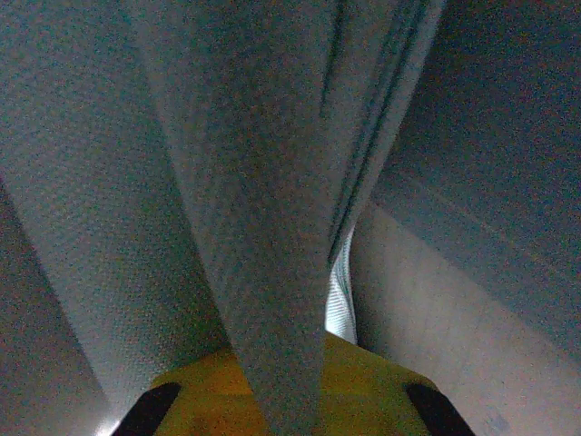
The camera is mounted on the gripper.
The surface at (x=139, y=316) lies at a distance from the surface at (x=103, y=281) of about 1 centimetre.
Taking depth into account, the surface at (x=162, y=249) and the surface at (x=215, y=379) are 3 centimetres apart.
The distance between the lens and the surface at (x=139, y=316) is 7 centimetres.
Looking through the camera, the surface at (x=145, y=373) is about 7 centimetres away.
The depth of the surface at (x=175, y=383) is 6 centimetres.
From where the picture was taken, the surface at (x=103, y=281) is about 6 centimetres away.
